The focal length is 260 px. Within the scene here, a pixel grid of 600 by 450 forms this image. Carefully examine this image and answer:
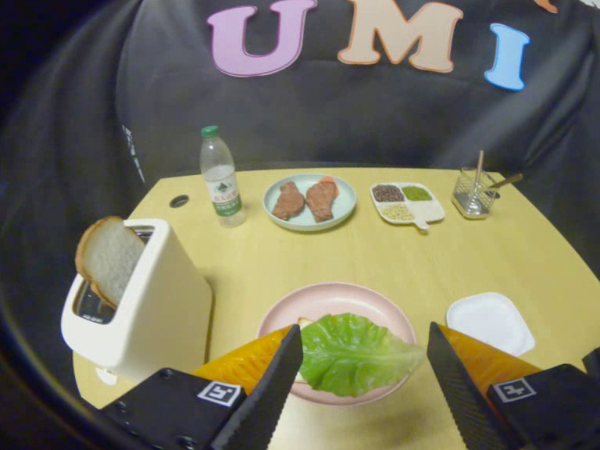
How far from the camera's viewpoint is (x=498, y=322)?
0.908 ft

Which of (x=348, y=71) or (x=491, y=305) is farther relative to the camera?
(x=348, y=71)

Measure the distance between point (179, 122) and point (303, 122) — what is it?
0.427 m

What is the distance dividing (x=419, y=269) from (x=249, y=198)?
1.470 ft

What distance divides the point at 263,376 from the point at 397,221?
1.561 feet

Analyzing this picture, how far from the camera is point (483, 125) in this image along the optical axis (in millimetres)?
640

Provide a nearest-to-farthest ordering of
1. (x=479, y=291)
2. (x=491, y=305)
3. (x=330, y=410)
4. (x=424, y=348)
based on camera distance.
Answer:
(x=330, y=410) < (x=424, y=348) < (x=491, y=305) < (x=479, y=291)

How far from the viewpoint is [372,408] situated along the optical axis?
0.223 m

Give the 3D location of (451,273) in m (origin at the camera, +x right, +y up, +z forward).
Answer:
(0.262, -0.101, 0.385)

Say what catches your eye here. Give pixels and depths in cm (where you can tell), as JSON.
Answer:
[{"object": "bare white tray", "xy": [491, 323], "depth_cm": 28.0}, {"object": "pink plate", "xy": [332, 305], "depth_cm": 35.5}, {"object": "bench", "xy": [410, 258], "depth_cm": 43.1}, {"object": "bread slice", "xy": [107, 258]}, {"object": "toaster", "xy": [144, 305]}]

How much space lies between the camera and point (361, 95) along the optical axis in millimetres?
658

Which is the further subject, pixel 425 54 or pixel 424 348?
pixel 425 54

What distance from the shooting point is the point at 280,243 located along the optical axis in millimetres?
499

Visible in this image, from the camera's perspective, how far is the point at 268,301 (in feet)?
1.274

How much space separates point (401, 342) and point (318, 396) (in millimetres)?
136

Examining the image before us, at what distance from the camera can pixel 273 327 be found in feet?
1.080

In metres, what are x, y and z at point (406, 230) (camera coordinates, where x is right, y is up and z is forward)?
(0.219, -0.014, 0.497)

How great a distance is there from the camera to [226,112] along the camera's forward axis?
2.358 feet
